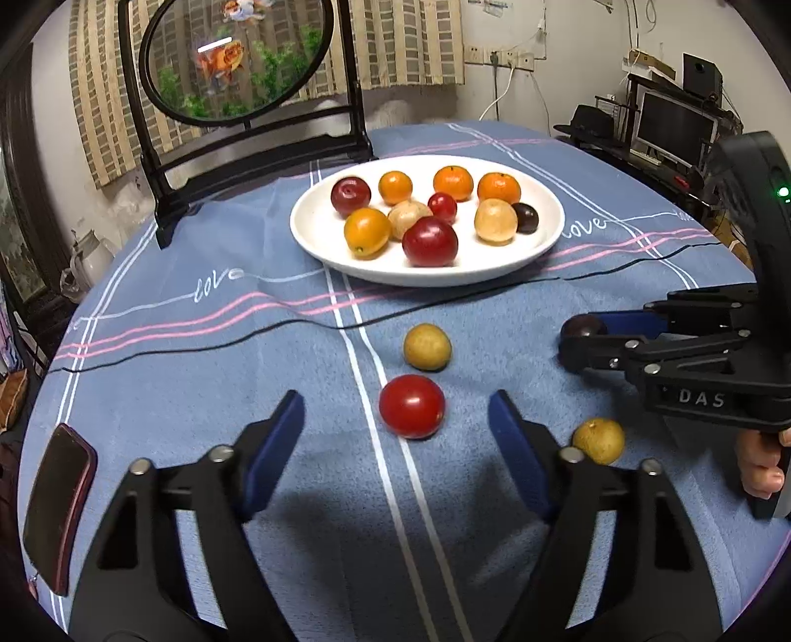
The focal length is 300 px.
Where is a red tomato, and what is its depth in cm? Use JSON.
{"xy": [412, 406], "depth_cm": 13.3}
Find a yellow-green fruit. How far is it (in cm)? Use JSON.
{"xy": [427, 347], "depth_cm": 16.2}
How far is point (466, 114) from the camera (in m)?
1.009
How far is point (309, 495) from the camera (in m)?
0.124
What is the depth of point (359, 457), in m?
0.139
